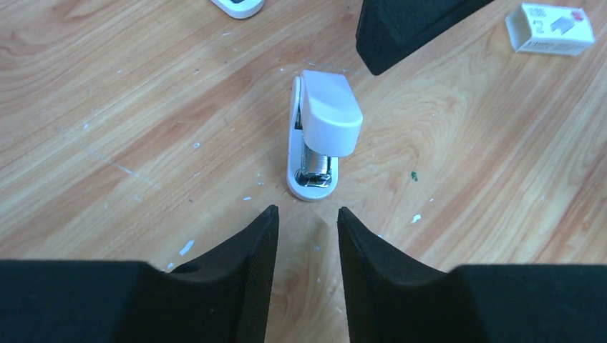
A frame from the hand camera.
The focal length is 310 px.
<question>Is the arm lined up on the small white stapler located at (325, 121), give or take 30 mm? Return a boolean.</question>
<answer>False</answer>
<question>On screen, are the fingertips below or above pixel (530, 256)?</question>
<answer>Above.</answer>
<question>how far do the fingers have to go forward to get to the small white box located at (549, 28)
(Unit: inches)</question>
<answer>5.5 in.</answer>
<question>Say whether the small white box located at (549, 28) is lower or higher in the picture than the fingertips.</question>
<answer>Higher.</answer>
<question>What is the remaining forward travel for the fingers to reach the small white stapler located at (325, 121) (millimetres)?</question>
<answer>10 mm.</answer>
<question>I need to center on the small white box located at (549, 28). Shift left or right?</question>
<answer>Right.</answer>
